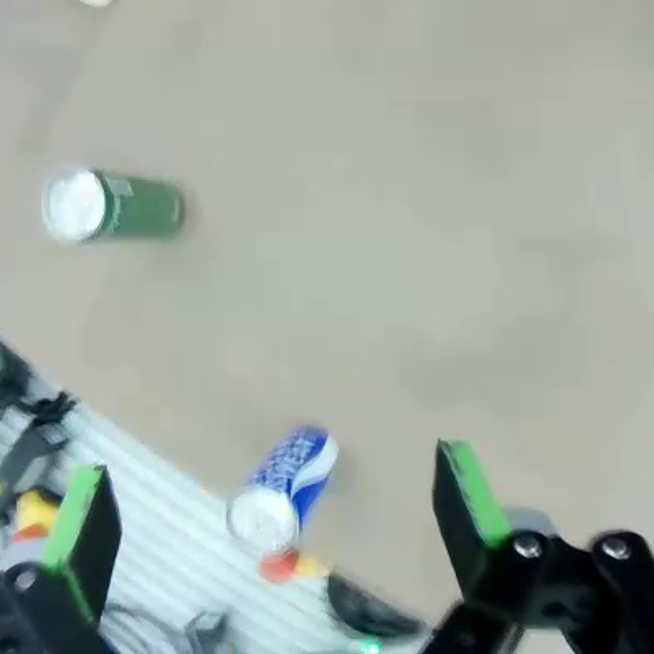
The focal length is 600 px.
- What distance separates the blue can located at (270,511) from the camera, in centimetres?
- 37.0 cm
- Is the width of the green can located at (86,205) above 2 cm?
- yes
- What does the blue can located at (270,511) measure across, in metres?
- 0.045 m
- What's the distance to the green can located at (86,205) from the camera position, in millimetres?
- 385 mm
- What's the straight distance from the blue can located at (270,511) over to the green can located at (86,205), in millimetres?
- 236 mm
